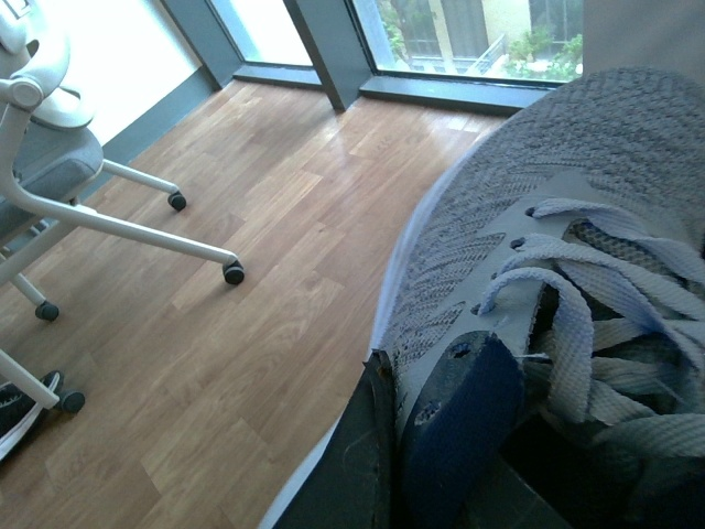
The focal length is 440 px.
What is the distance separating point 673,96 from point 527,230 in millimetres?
78

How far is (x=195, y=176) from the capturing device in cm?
148.9

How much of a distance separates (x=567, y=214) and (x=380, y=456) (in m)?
0.08

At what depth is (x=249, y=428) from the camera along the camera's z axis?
2.552 ft

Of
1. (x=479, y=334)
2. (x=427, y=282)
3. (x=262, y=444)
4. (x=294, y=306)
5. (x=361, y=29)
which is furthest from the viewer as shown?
(x=361, y=29)

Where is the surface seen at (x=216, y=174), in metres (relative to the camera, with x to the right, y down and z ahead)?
(-0.447, -0.315, 1.447)

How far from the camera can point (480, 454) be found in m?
0.06

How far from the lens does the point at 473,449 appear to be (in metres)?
0.06

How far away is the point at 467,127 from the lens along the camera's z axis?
1131mm

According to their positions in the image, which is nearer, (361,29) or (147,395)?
(147,395)

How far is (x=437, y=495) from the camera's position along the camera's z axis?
0.06 m

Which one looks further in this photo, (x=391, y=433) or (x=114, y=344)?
(x=114, y=344)

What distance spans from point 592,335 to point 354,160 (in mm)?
1180

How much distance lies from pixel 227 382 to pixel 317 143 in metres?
0.79

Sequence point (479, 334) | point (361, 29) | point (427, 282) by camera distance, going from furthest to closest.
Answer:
point (361, 29), point (427, 282), point (479, 334)

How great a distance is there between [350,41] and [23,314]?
4.223 ft

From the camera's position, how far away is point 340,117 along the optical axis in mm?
1406

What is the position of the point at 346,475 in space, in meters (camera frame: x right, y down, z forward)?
(-0.001, 0.029, 0.061)

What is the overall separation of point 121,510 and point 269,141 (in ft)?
3.67

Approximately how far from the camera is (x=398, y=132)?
122.9 cm

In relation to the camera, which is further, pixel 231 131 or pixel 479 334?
pixel 231 131

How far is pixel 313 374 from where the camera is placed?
0.80 m

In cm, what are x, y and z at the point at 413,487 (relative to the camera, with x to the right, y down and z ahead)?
(0.9, 3.2, 6.4)
